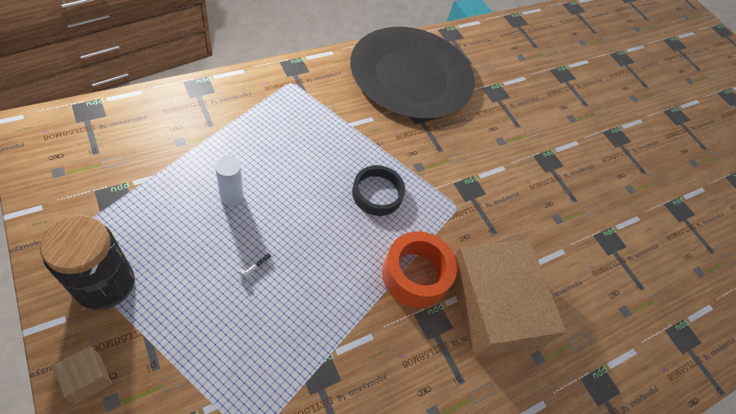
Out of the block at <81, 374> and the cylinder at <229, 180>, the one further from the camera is the cylinder.
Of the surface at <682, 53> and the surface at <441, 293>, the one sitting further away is the surface at <682, 53>.
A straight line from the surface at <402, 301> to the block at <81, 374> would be 44 centimetres long.
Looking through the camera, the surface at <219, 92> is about 95 centimetres away.
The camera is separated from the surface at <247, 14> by 246 centimetres.
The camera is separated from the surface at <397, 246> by 78 centimetres.
